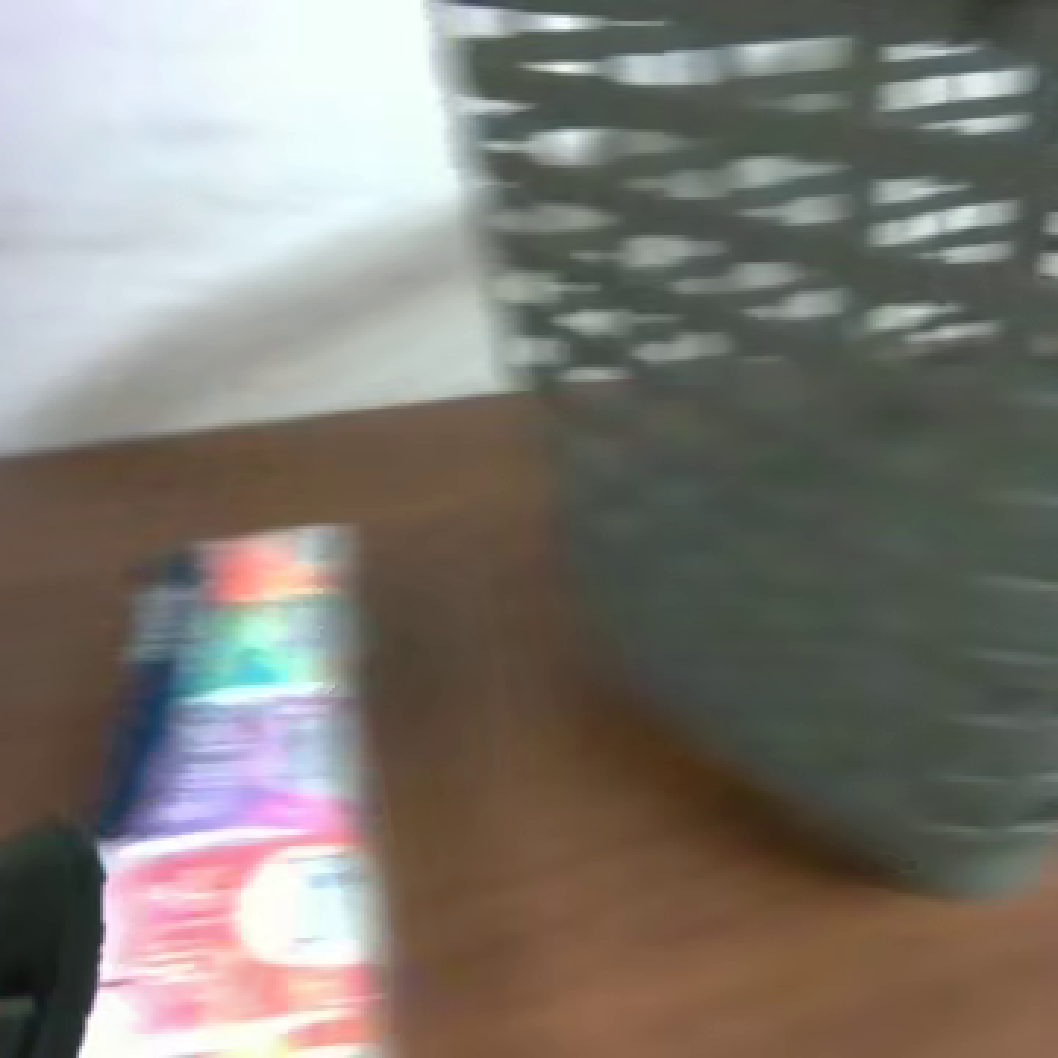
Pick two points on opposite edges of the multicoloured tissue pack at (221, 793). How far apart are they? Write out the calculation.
Physical size ≈ 6.7 cm
Edge pixels: (107, 793), (357, 793)
Size in the image = 357 - 107 = 250 px
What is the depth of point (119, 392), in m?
0.55
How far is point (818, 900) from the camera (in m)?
0.30
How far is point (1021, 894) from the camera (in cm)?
30.3
